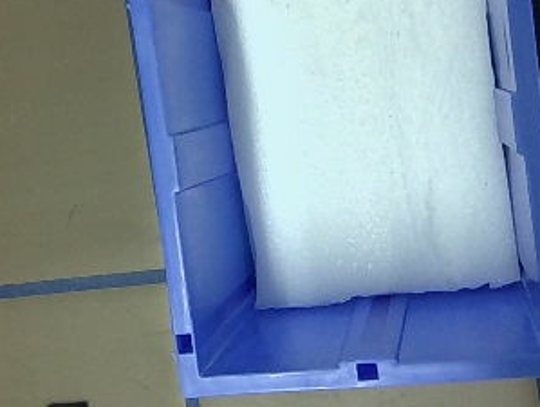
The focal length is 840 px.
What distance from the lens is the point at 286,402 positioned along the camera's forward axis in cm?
59.0

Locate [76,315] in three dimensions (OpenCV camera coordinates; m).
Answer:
(-0.138, 0.080, 0.612)

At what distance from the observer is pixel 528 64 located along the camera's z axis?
0.396 m

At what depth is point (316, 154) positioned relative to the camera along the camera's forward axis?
1.738ft

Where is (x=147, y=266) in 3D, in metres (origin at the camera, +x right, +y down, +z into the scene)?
(-0.086, 0.044, 0.597)

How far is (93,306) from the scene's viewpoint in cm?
60.9

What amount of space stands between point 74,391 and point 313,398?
173 mm

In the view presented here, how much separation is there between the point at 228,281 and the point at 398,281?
107 millimetres

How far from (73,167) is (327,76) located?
19.9 centimetres

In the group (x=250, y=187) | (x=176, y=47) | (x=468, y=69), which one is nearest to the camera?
(x=176, y=47)

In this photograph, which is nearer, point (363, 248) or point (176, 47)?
point (176, 47)

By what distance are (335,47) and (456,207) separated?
12.4 centimetres

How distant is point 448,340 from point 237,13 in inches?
9.36

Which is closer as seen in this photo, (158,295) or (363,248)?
(363,248)

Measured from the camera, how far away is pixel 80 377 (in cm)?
61.8

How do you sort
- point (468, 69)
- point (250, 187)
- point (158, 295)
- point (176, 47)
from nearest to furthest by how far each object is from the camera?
point (176, 47)
point (468, 69)
point (250, 187)
point (158, 295)

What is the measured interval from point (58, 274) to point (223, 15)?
22.4cm

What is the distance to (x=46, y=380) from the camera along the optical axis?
624 mm

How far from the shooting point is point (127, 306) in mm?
604

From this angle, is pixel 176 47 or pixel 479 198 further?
pixel 479 198

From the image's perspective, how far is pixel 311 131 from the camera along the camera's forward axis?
1.732 feet

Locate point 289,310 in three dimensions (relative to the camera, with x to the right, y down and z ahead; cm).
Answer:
(1.3, 6.8, 54.6)

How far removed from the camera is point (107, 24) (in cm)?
57.8
